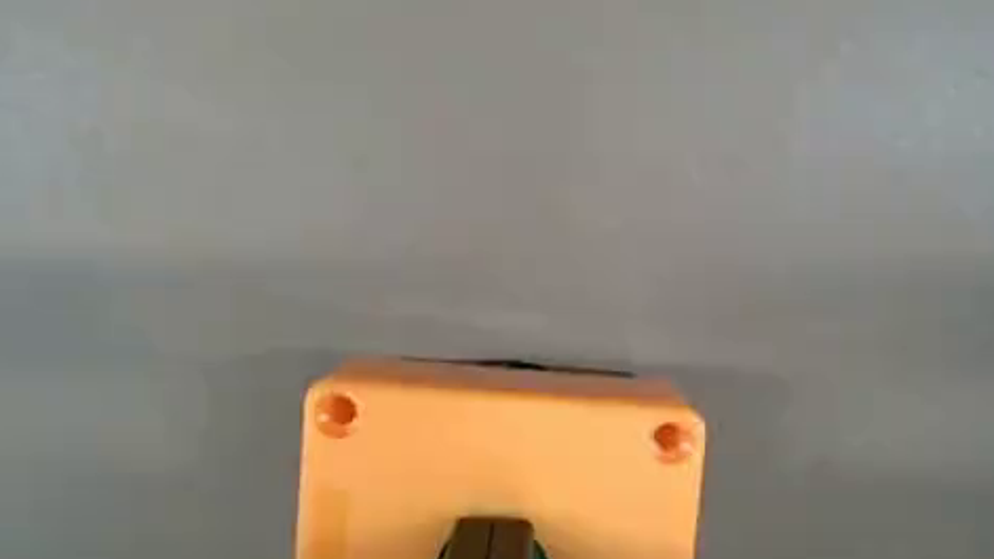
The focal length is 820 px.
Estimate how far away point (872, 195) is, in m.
0.224
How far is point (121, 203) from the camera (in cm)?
22.4
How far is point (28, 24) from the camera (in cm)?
22.0
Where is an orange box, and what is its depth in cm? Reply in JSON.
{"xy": [416, 446], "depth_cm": 16.4}
